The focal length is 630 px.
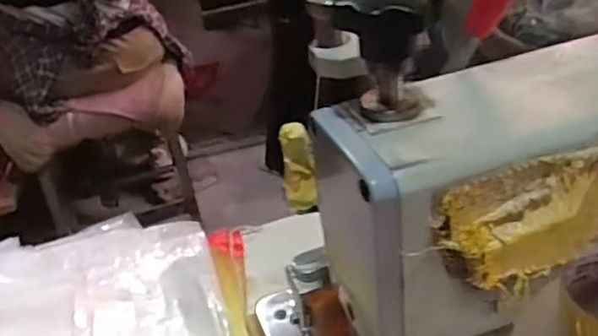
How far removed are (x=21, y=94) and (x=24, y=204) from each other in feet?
0.961

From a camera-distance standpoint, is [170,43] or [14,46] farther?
[170,43]

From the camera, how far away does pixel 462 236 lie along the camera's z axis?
0.905 feet

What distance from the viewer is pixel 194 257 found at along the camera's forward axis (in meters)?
0.573

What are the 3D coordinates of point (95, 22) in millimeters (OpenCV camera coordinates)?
(-435, -311, 1348)

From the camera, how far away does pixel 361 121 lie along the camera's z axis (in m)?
0.294

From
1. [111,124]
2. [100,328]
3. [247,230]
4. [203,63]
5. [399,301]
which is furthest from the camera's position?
[203,63]

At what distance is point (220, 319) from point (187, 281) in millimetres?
62

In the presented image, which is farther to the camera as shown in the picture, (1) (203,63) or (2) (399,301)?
(1) (203,63)

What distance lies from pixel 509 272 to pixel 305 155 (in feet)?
0.422

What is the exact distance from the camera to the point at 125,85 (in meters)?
1.490

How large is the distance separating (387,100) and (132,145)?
209.6cm

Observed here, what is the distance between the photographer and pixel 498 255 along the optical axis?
275 mm

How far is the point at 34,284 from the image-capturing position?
539 millimetres

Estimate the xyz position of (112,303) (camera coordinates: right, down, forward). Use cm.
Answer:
(-15.5, 11.3, 52.6)

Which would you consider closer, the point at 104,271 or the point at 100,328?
the point at 100,328

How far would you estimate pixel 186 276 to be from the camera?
0.551 meters

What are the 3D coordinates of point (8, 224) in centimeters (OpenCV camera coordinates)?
(-69.3, 13.4, 151.0)

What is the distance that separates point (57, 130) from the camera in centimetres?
145.5

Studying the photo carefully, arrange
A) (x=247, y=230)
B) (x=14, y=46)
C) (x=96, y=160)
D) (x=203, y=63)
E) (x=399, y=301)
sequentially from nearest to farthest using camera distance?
1. (x=399, y=301)
2. (x=247, y=230)
3. (x=14, y=46)
4. (x=96, y=160)
5. (x=203, y=63)

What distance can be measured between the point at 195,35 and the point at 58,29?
869 millimetres

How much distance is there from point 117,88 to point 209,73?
71.5cm

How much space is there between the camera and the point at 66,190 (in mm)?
1883
